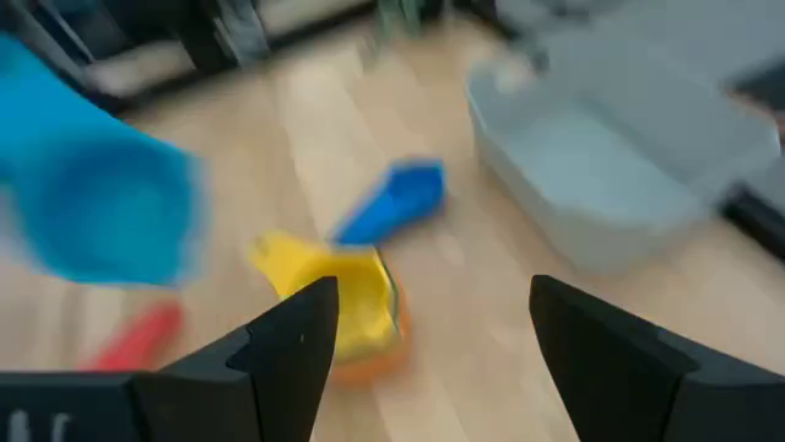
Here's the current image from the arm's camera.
Q: how much distance between gripper fingers and the blue scoop at <405, 200>
Use centimetres. Tell me briefly.
A: 25.2 centimeters in a straight line.
